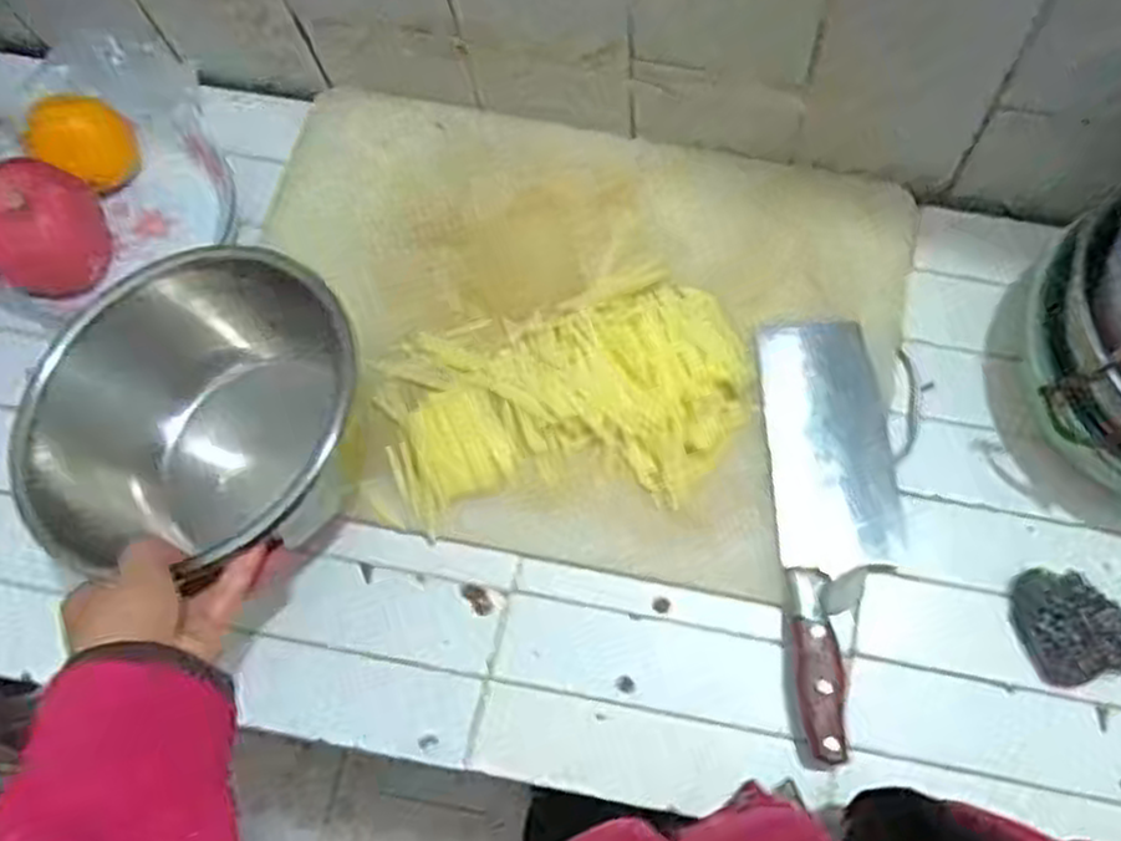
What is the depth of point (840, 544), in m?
0.633
